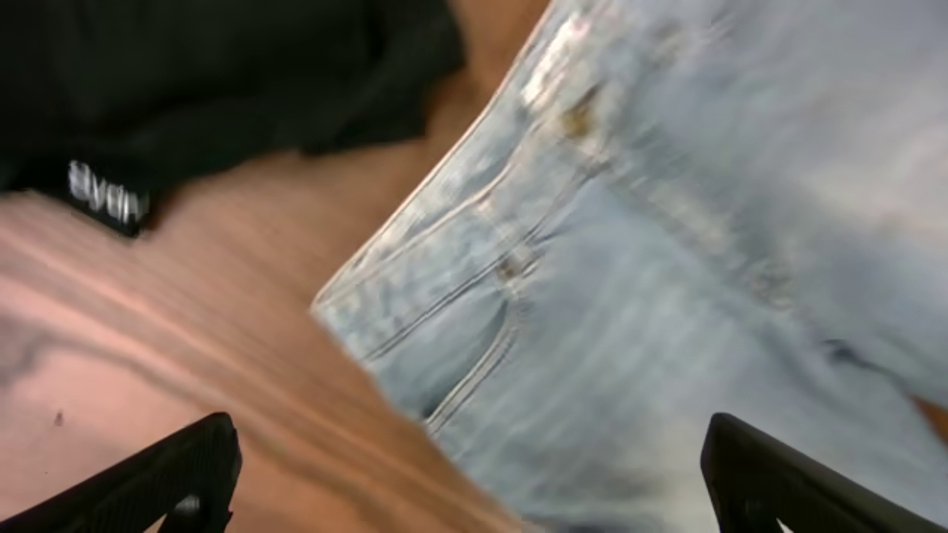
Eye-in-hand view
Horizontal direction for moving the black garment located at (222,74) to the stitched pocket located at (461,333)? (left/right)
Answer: right
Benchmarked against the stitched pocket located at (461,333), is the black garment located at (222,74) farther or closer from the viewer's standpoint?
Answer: closer
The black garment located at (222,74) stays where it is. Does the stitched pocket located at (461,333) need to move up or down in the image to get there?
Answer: up
